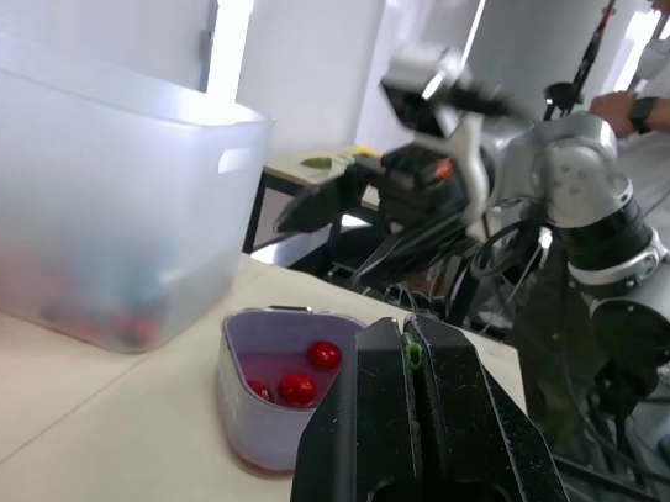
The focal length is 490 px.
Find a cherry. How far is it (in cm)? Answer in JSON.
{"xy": [297, 387], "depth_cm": 39.8}
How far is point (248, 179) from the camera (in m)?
0.532
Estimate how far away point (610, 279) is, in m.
0.346
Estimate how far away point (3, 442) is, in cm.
33.9
